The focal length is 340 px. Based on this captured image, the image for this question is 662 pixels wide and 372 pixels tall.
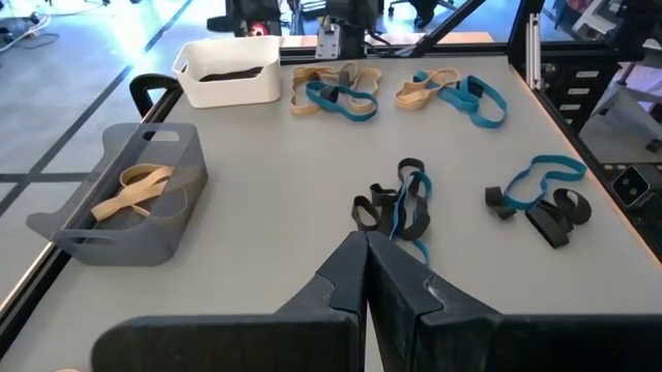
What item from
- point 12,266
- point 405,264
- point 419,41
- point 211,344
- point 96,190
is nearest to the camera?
point 211,344

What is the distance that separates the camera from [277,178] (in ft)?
1.658

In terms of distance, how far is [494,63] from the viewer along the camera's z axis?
734 mm

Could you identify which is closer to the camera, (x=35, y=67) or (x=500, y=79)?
(x=500, y=79)

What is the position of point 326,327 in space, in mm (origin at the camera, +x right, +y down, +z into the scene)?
(0, 15, 35)

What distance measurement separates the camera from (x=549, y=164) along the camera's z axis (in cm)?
49.8

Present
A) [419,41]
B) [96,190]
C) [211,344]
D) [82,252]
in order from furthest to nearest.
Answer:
[419,41], [96,190], [82,252], [211,344]

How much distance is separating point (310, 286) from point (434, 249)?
0.362 metres

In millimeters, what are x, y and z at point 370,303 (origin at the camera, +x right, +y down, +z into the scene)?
(11, 33, 94)

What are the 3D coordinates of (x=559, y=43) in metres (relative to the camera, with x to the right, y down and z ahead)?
(0.474, -0.296, 0.687)

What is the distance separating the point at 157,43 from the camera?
3.083 m

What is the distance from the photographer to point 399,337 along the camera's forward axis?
0.070 m

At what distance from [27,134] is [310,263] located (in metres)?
2.607

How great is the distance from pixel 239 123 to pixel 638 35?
31.48 inches

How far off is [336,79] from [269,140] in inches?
8.45

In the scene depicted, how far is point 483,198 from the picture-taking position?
0.457 metres

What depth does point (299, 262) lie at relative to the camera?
399mm

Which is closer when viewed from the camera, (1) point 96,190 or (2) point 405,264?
(2) point 405,264

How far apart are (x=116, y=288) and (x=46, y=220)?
0.352ft

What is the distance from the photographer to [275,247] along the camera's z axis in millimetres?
417

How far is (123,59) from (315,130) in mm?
3027

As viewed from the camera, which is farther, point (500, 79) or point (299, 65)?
point (299, 65)

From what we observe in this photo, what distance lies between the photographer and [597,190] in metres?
0.456
